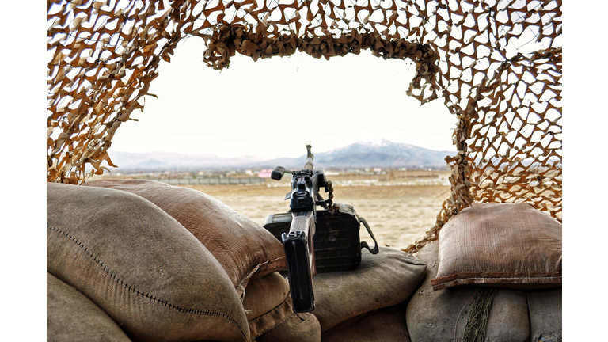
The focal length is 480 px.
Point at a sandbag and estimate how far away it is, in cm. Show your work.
Pixel: (212, 227)
Edge pixels: (85, 183), (282, 268)
Apparent size = √((282 - 85)² + (268 - 183)²) = 215 px
Physical size ≈ 53.4 cm
Distance = focal length · physical size / apparent size = 480 · 53.4 / 215 = 119.2 cm
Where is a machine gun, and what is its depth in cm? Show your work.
Pixel: (304, 229)
Edge pixels: (299, 311), (307, 145)
Apparent size = √((307 - 299)² + (311 - 145)²) = 166 px
Physical size ≈ 34.1 cm
Distance = focal length · physical size / apparent size = 480 · 34.1 / 166 = 98.6 cm
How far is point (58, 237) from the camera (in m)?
0.842
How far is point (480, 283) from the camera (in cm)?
133.8
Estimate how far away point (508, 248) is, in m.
1.355
